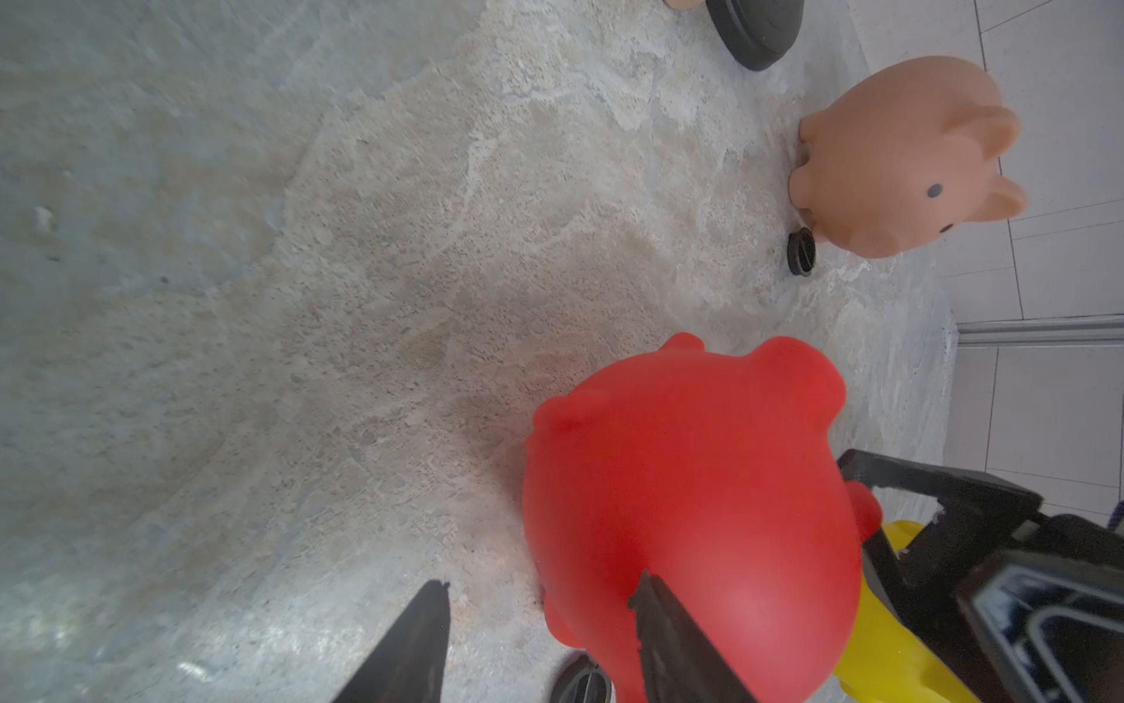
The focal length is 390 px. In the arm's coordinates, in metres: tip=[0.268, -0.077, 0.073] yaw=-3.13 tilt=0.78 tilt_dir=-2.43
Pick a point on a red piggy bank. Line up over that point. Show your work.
Red piggy bank: at (685, 479)
Where the gripper would land: (445, 516)
Error right in the image ≈ 0.034 m
Error up in the image ≈ 0.023 m
Image right, in the arm's axes = (cos(yaw), sin(yaw)) = (cos(-3.13), sin(-3.13)) = (-1.000, -0.012)
Image up, in the arm's axes = (-sin(yaw), cos(yaw)) = (0.012, -1.000)
Move = error right · image right + error up · image up = 0.034 · (-1.000, -0.012) + 0.023 · (0.012, -1.000) = (-0.034, -0.023) m
Target = tip + move = (0.268, -0.077) + (-0.034, -0.023) = (0.234, -0.100) m
Distance to move = √((-0.034)² + (-0.023)²) = 0.041 m
Lined up before moving (within 0.02 m)? 0.041 ≥ 0.02, so no
